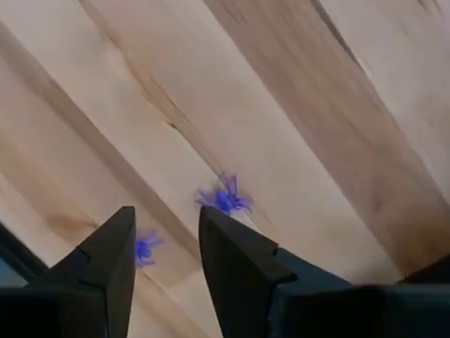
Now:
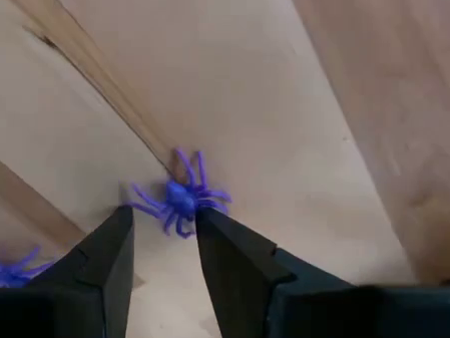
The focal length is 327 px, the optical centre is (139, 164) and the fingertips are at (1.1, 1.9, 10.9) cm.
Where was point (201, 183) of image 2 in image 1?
[235, 193]
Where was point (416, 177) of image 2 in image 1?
[371, 193]
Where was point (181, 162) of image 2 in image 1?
[225, 178]
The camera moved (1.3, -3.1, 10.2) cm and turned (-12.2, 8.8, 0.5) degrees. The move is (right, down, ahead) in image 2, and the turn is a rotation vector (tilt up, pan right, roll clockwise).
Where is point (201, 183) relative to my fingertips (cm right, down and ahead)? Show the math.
Match in image 1: (235, 193)
Lens distortion: small
Corrected for the turn = (235, 193) rotated by (12.2, -8.8, -0.5) degrees = (182, 123)
Parallax in y = 123 - 183 = -60 px
Pixels from centre = 123 - 164 = -41 px
Depth = (focal length · move down - pixels from centre · move ahead) / parallax = (327 · (-3.1) - (-41) · 10.2) / (-60) = (-1013.7 - (-418.2)) / (-60) = -595.5 / (-60) = 9.9 cm
Right of the camera = (x - centre x) · depth / focal length = (201 - 139) · 9.9 / 327 = 1.9 cm
Down from the camera = (y - centre y) · depth / focal length = (183 - 164) · 9.9 / 327 = 0.6 cm
Offset = (right, down, depth) - fingertips = (1.9, 0.6, 9.9) - (1.1, 1.9, 10.9) = (0.8, -1.3, -1.0) cm
Would the fingertips close on that exact spot? maybe
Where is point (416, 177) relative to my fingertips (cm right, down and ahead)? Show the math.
Match in image 1: (371, 193)
Lens distortion: small
Corrected for the turn = (371, 193) rotated by (12.2, -8.8, -0.5) degrees = (303, 122)
Parallax in x = 303 - 416 = -113 px
Pixels from centre = 303 - 139 = 164 px
Depth = (focal length · move right - pixels from centre · move ahead) / parallax = (327 · 1.3 - 164 · 10.2) / (-113) = (425.1 - 1672.8) / (-113) = -1247.7 / (-113) = 11.0 cm
Right of the camera ≈ 9.5 cm
Down from the camera ≈ 0.4 cm
Offset = (right, down, depth) - fingertips = (9.5, 0.4, 11.0) - (1.1, 1.9, 10.9) = (8.4, -1.5, 0.1) cm
Would the fingertips close on that exact spot? no
